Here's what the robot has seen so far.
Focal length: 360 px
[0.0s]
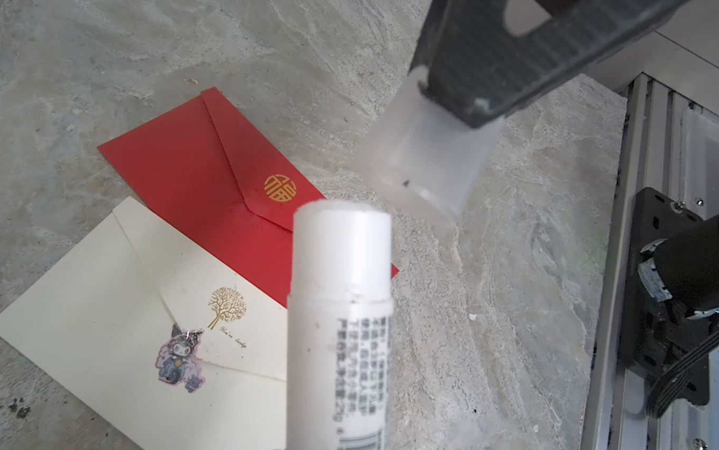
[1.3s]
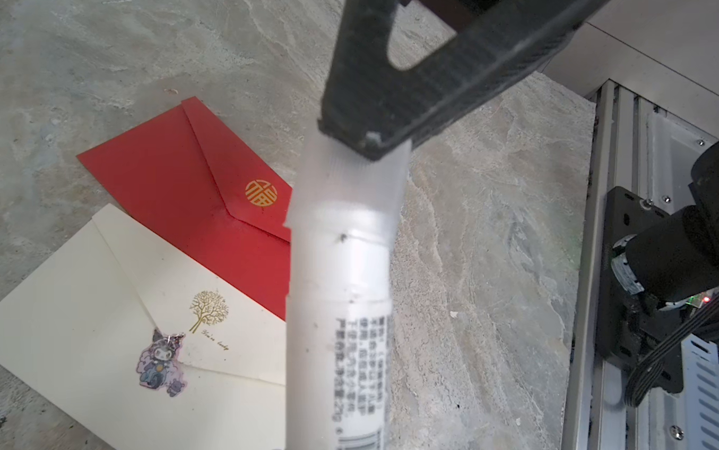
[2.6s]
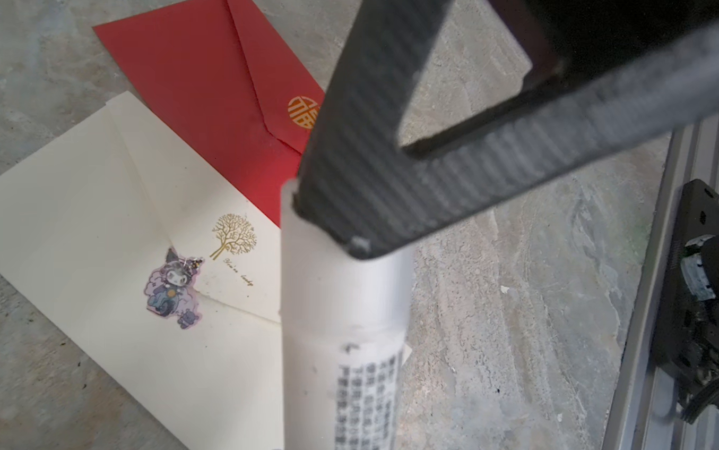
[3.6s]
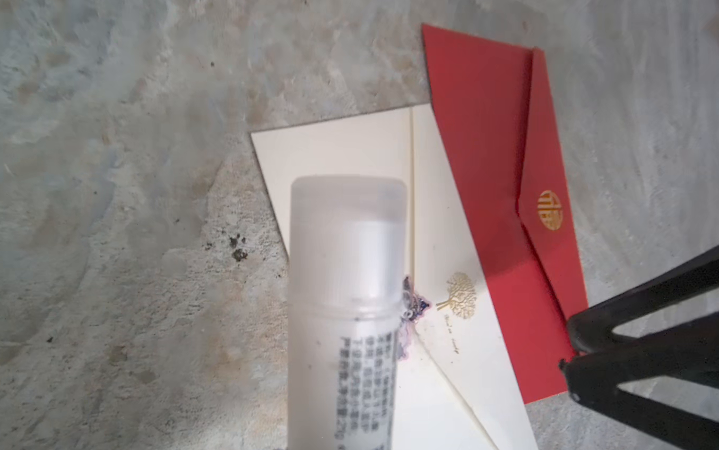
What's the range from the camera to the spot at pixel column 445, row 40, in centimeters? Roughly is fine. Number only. 25
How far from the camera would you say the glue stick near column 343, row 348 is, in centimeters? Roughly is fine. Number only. 7
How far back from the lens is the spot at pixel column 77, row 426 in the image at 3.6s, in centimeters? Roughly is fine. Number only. 11
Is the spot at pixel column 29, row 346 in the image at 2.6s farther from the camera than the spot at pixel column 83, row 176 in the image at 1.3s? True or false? false
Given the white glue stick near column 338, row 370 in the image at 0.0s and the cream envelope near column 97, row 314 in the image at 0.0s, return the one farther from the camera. cream envelope
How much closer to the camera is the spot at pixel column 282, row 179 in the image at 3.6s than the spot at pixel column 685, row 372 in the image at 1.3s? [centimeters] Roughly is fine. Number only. 15
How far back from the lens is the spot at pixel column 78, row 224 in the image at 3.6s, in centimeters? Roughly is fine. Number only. 13
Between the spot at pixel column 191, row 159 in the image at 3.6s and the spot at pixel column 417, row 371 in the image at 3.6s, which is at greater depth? spot at pixel column 417, row 371 in the image at 3.6s
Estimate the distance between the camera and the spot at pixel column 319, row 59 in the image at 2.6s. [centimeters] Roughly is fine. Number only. 28
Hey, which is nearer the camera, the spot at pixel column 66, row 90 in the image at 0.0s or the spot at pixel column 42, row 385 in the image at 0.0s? spot at pixel column 42, row 385 in the image at 0.0s
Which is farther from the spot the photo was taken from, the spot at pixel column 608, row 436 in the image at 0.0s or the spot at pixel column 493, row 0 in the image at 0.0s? spot at pixel column 608, row 436 in the image at 0.0s
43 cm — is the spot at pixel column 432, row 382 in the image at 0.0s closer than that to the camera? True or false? true
